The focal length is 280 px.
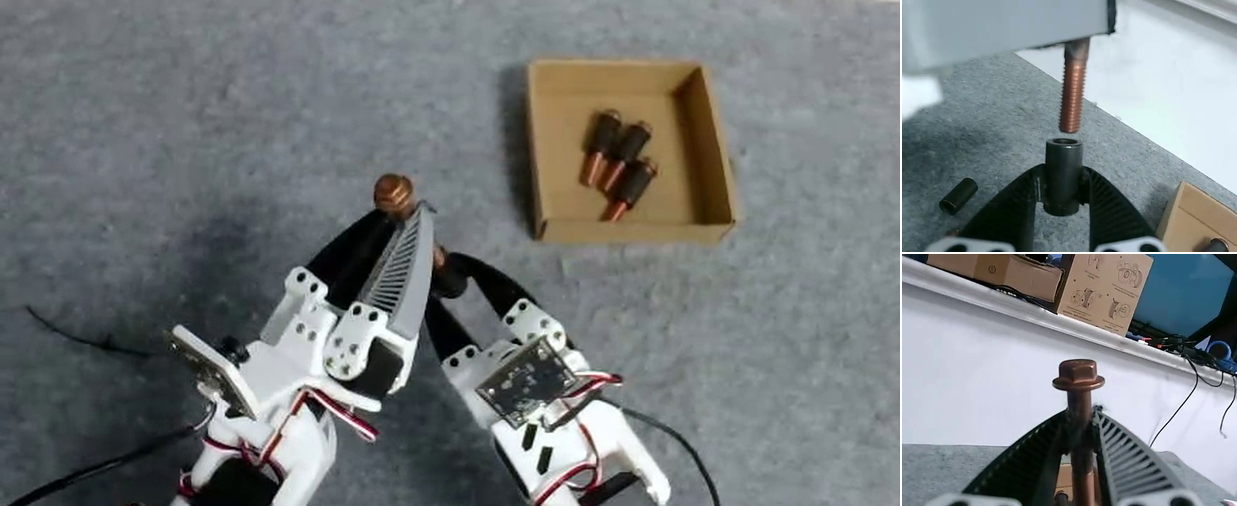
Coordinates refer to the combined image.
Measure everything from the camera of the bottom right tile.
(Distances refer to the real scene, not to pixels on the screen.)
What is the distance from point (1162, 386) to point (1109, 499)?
65.9cm

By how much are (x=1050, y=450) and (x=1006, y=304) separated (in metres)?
0.36

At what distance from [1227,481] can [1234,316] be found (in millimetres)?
601

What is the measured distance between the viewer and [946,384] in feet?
1.48

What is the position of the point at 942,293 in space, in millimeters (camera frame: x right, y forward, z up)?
(-176, 392, 119)

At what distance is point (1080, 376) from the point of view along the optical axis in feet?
0.38

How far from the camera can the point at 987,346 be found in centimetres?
46.4

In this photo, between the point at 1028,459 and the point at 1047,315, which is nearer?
the point at 1028,459

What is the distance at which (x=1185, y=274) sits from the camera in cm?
91.2

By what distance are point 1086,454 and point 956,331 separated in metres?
0.38

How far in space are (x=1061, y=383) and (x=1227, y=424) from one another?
911mm

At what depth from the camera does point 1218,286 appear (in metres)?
0.98

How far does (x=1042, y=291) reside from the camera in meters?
0.43

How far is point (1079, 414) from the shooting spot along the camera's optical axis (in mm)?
117

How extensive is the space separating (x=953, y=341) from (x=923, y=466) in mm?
187

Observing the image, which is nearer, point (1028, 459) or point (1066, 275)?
point (1028, 459)

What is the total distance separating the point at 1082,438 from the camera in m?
0.12

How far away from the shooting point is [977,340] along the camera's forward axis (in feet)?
1.49

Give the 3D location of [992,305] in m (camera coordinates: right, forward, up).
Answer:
(-0.117, 0.425, 0.113)

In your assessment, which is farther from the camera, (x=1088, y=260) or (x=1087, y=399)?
(x=1088, y=260)

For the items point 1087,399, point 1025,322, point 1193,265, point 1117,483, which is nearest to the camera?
point 1117,483

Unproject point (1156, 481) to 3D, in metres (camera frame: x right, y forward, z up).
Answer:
(0.027, 0.084, -0.031)

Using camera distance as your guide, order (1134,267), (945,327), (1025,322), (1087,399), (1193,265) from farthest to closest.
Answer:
(1193,265)
(1134,267)
(1025,322)
(945,327)
(1087,399)
